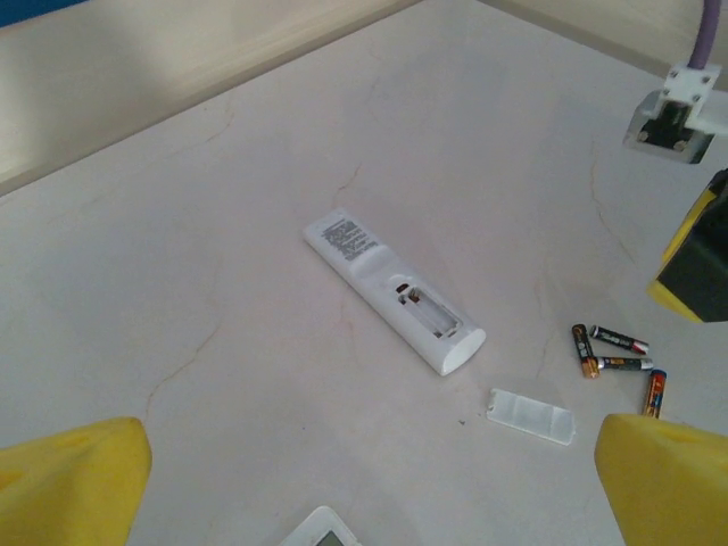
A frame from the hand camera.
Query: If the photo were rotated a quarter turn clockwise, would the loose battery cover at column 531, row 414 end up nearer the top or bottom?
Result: bottom
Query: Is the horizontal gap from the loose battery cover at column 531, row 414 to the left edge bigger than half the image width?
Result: yes
